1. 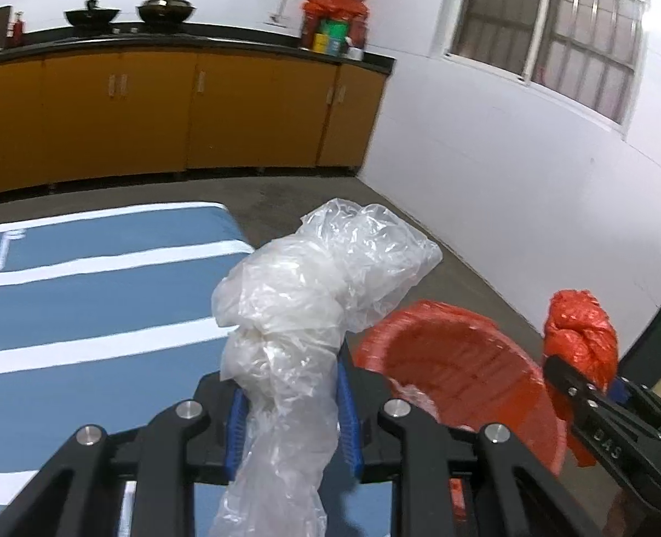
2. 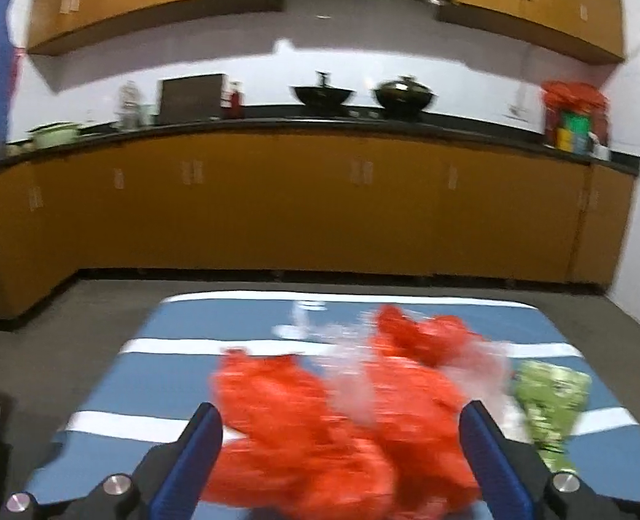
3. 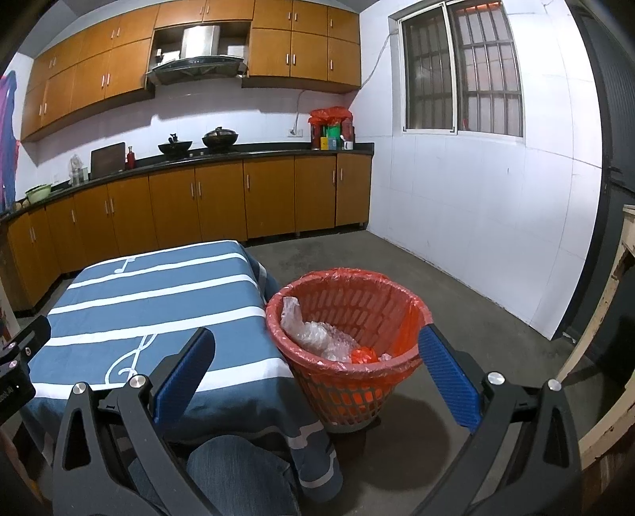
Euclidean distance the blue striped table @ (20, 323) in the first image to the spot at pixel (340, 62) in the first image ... 1.9m.
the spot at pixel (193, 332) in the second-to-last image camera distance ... 0.4m.
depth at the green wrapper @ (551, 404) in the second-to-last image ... 0.3m.
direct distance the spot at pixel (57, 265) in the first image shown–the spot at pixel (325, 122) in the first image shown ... 1.8m.
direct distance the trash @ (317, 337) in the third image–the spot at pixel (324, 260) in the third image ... 1.4m.
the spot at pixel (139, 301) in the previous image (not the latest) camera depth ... 1.6m.
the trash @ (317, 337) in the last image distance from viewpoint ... 0.4m.
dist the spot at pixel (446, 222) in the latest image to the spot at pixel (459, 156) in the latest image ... 0.5m.
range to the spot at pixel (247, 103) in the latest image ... 2.0m.
